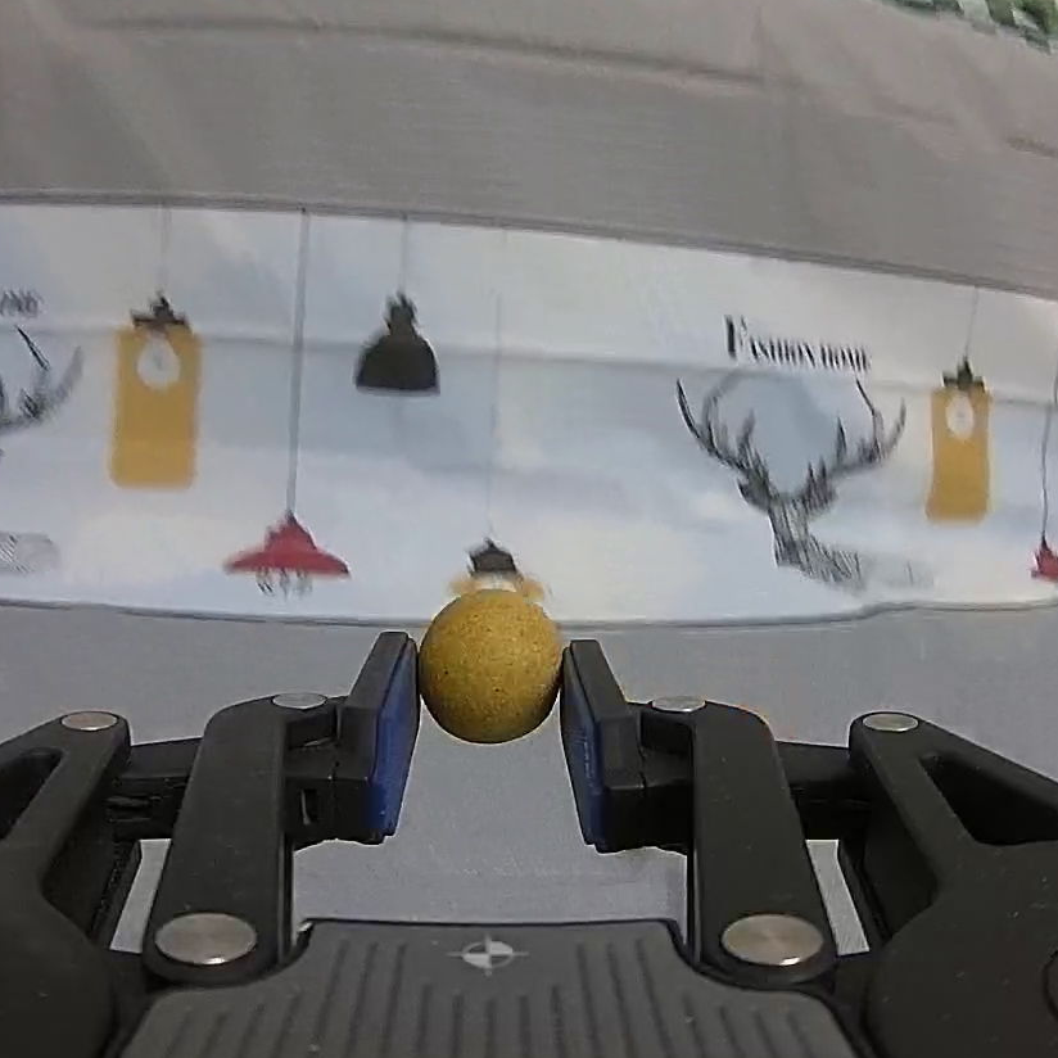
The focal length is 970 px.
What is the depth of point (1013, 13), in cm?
74.1
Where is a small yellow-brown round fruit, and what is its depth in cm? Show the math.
Pixel: (491, 650)
Edges: (490, 588), (490, 742)
Apparent size = 742 - 588 = 154 px
Real size ≈ 2.2 cm
Depth = focal length × real size / apparent size = 970 × 2.2 / 154 = 13.9 cm
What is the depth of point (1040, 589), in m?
0.674
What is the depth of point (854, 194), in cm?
68.1
